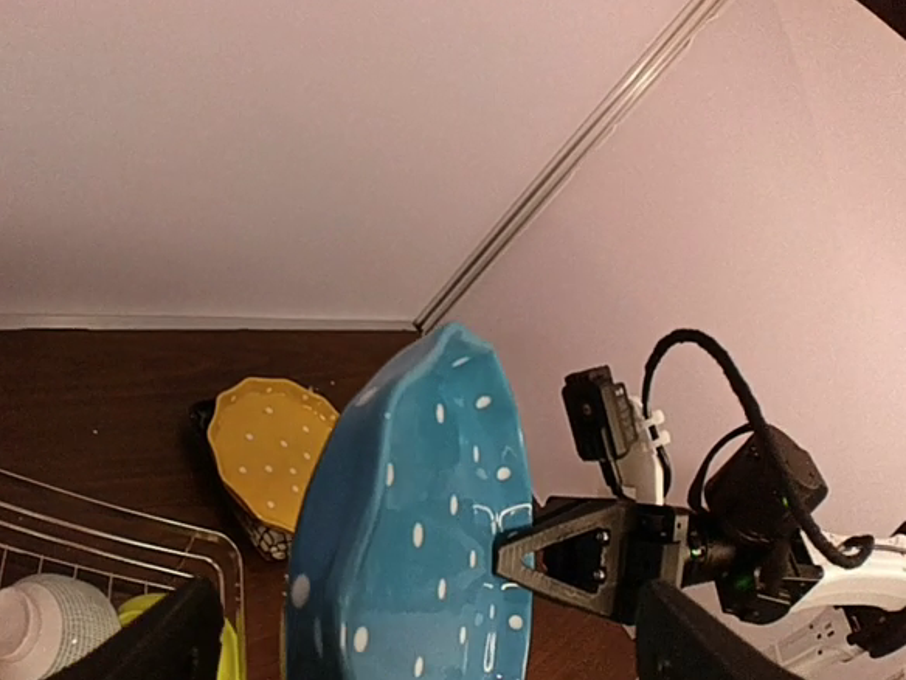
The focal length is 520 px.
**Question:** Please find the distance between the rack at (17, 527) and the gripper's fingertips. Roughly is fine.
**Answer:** Approx. 0.42 metres

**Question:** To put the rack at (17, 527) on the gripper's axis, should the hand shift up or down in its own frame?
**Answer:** Down

